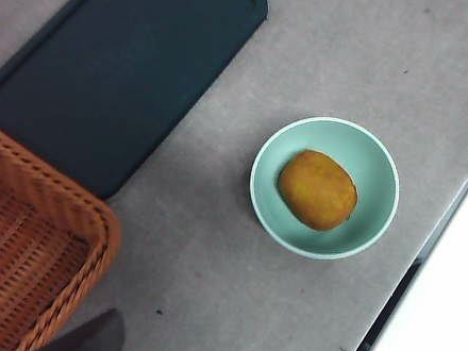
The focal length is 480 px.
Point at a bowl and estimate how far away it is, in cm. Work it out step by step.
Position in the image: (343, 139)
Opposite edges: (250, 188), (398, 188)
Size in the image = 398 - 250 = 148 px
True size ≈ 11.9 cm
Depth = focal length · true size / size in the image = 480 · 11.9 / 148 = 38.6 cm
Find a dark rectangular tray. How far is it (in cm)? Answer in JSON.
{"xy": [99, 86], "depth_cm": 45.7}
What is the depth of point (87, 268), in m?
0.351
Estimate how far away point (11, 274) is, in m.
0.401
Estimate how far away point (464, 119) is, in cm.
46.9
